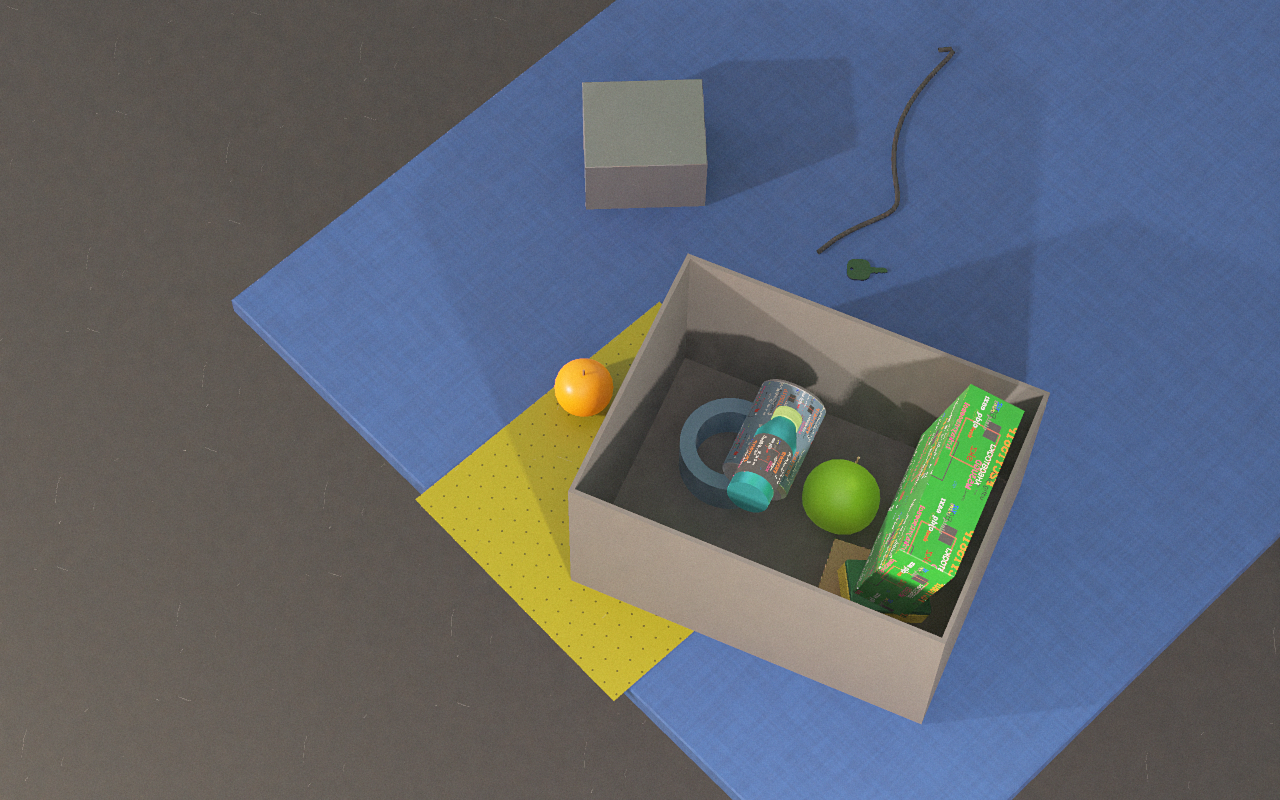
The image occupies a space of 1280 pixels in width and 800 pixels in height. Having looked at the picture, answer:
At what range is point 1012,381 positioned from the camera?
269.7 cm

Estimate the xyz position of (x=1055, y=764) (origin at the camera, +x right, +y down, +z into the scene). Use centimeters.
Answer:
(54.2, 47.6, 346.7)

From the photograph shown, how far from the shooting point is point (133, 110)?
3.920 meters

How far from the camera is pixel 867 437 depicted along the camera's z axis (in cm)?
290.9

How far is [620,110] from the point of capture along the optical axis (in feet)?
9.842

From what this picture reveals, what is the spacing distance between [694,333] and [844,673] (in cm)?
41.8

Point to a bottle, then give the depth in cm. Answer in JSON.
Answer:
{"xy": [765, 461], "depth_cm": 269.4}

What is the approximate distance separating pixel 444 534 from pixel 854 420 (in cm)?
87.6

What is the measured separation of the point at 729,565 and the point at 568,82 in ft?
2.479

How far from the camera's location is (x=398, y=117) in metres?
3.919

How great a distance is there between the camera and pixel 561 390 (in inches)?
113.50

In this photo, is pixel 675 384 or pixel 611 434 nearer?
pixel 611 434

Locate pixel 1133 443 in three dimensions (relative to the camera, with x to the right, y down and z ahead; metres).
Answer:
(0.541, 0.048, 2.914)

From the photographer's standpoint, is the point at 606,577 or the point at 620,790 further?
the point at 620,790

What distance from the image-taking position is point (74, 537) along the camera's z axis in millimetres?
3602

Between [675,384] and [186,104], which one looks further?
[186,104]

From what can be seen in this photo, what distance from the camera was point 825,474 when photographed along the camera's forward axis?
2802 mm

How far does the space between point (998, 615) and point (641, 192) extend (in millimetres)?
631
